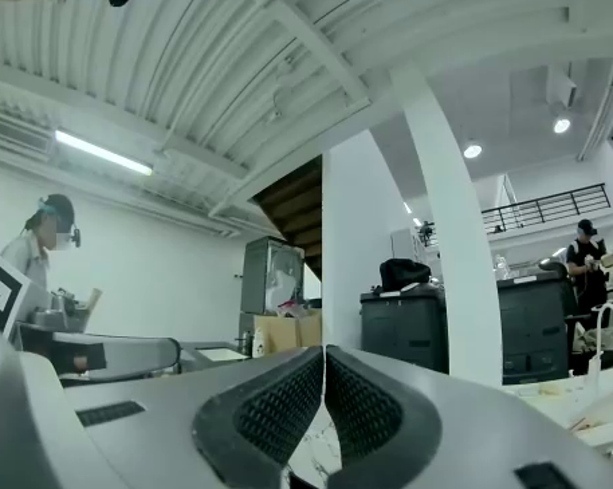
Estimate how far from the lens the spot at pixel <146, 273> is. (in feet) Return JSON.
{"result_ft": 8.6}
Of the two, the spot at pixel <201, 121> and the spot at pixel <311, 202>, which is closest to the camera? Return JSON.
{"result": "spot at pixel <201, 121>"}
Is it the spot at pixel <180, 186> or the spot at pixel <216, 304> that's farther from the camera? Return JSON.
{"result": "spot at pixel <216, 304>"}
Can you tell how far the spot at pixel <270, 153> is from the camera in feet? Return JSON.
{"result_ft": 6.7}
